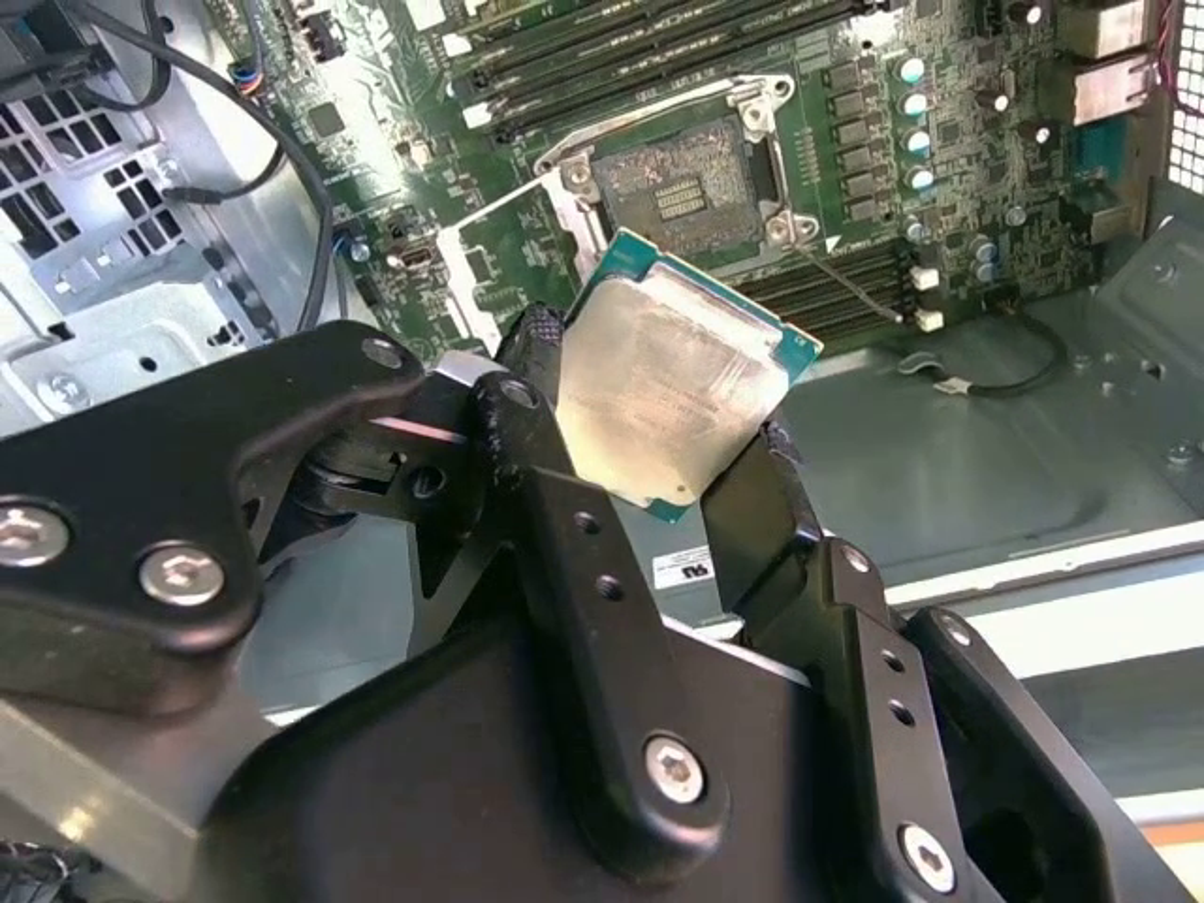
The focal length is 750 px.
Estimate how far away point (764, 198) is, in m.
0.30
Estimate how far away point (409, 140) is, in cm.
29.0
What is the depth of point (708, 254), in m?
0.31
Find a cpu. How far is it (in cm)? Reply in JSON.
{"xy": [672, 399], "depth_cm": 14.3}
